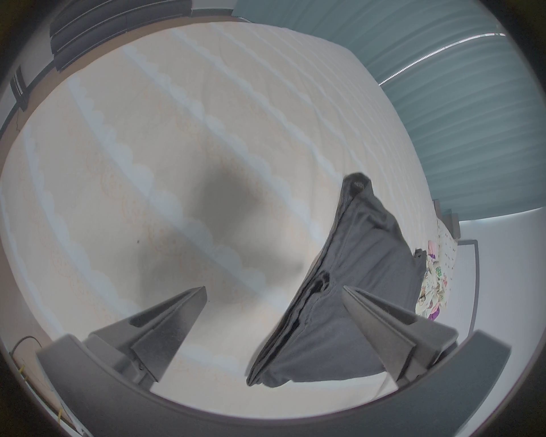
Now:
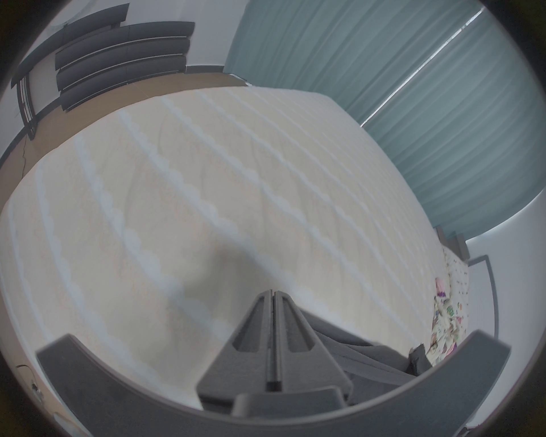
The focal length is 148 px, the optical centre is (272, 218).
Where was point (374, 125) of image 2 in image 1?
[391, 87]
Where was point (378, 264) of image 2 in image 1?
[391, 198]
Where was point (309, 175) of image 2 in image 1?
[343, 111]
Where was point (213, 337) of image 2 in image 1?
[291, 213]
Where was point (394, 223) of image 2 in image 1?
[402, 174]
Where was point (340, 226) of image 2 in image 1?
[366, 156]
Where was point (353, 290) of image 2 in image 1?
hidden
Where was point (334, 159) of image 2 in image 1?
[359, 105]
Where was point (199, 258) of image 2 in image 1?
[276, 146]
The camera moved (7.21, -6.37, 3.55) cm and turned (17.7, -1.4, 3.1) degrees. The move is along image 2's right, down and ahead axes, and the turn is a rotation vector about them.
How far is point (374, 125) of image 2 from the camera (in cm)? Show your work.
Match in image 1: (391, 87)
Lens distortion: too large to triangulate
Estimated depth ≈ 96.4 cm
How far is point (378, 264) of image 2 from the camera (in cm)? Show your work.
Match in image 1: (391, 198)
Lens distortion: too large to triangulate
Estimated depth ≈ 24.0 cm
